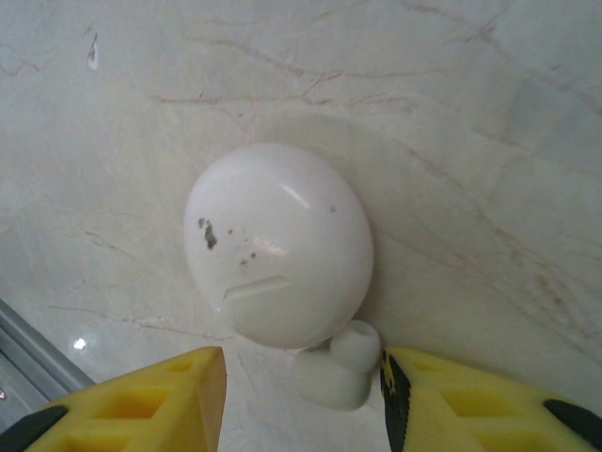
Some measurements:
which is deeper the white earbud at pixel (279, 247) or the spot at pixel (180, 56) the spot at pixel (180, 56)
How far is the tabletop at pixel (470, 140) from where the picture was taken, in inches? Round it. 3 in
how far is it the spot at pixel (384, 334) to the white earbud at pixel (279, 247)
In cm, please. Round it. 4 cm
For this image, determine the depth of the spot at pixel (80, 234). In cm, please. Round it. 16 cm
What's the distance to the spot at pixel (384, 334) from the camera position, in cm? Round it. 9 cm
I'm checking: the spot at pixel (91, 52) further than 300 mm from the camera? nope
